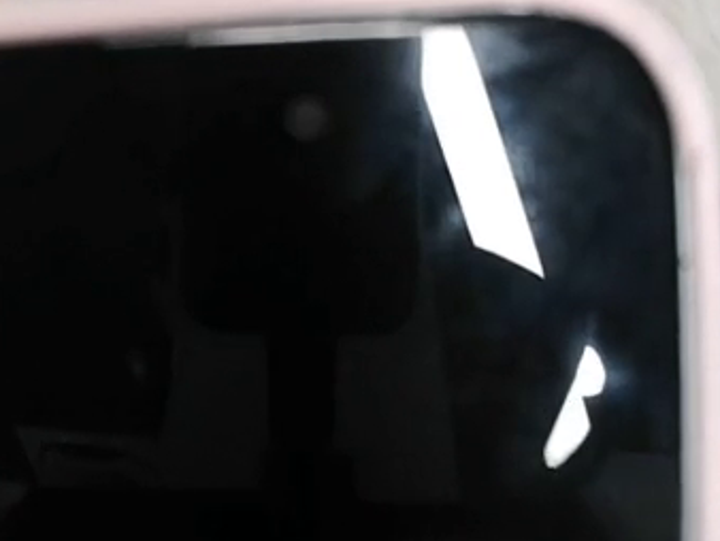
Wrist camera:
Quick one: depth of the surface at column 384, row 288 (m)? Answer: 0.076
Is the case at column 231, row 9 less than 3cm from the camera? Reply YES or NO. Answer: NO
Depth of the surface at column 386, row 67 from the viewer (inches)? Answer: 2.9
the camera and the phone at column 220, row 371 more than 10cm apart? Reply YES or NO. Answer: NO
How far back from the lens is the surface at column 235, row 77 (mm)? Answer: 74
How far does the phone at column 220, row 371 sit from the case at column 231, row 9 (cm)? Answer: 2.5
